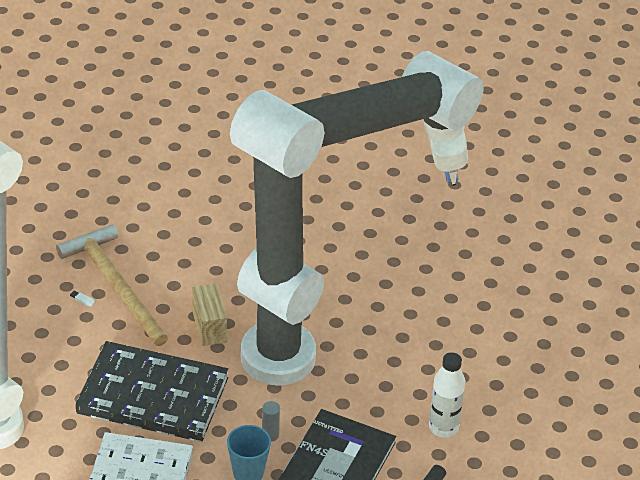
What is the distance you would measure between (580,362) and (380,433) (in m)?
0.393

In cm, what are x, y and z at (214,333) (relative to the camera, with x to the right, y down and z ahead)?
(-17.9, 15.8, 320.9)

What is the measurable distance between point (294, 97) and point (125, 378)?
0.822 metres

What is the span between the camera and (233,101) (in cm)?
370.1

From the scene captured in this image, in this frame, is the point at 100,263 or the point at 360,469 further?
the point at 100,263

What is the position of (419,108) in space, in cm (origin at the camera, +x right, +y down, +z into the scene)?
(15.9, -21.0, 302.8)

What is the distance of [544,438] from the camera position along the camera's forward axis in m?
3.104

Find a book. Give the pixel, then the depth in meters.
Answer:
(152,391), 3.113 meters

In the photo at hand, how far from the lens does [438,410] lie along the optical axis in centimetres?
305.8

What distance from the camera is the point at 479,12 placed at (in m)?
3.944

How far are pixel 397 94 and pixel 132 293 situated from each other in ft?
2.028

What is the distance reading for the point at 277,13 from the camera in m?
3.914

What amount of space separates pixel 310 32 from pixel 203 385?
3.321 feet

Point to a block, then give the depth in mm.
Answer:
(209, 314), 3195 mm

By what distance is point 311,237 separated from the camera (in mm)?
3429

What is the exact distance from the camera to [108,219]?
3442 millimetres

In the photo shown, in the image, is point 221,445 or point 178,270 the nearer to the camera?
point 221,445

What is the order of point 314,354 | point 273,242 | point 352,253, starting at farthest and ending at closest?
point 352,253 > point 314,354 > point 273,242

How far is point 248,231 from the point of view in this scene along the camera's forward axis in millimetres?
3434
